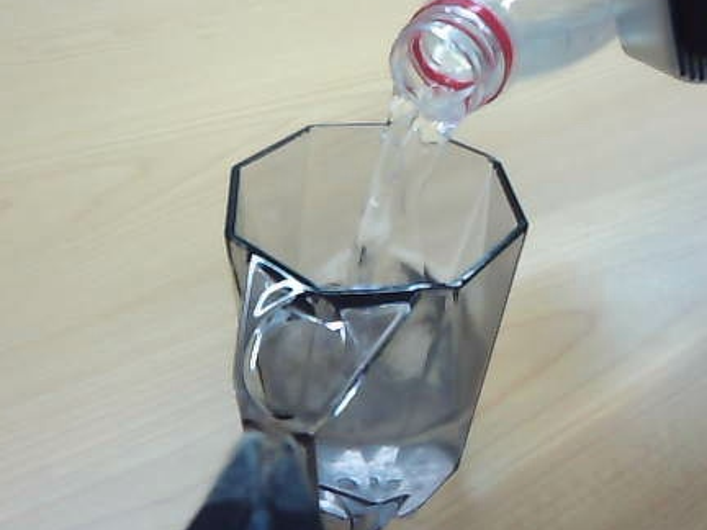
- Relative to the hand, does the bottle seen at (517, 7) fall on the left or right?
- right
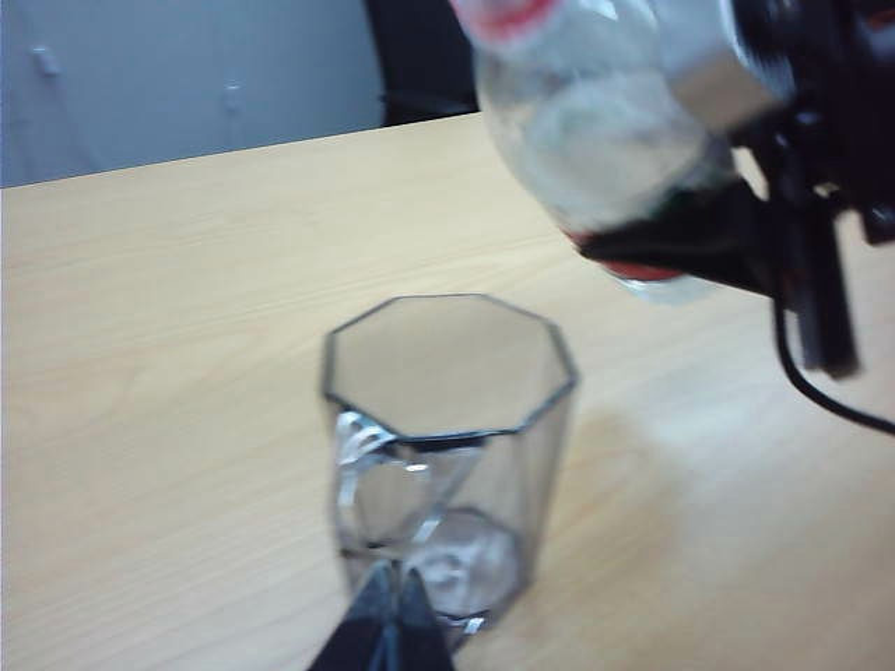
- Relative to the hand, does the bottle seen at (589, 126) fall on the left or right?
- right
